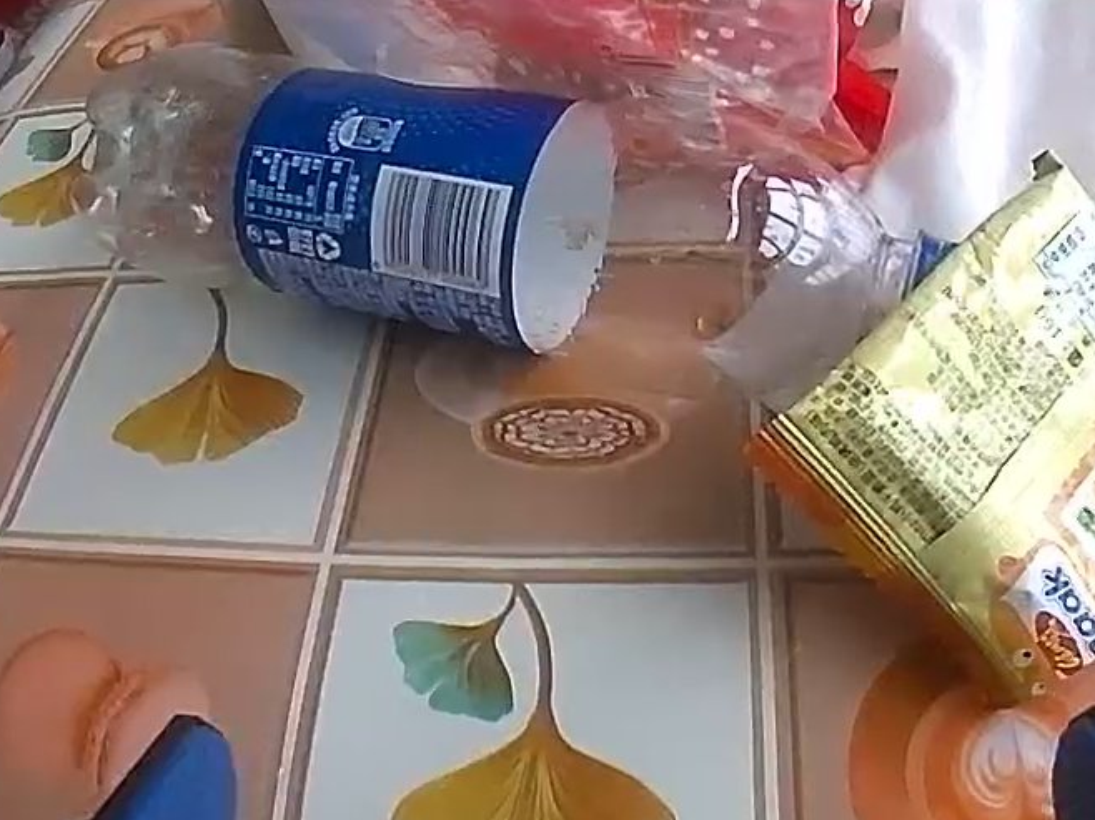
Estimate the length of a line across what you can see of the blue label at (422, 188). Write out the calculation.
True size ≈ 5.9 cm
Opposite edges: (390, 320), (447, 87)
Size in pixels = √((447 − 390)² + (320 − 87)²) = 240 px
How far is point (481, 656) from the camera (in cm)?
21.8
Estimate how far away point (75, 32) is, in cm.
41.1
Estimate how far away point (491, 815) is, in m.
0.197
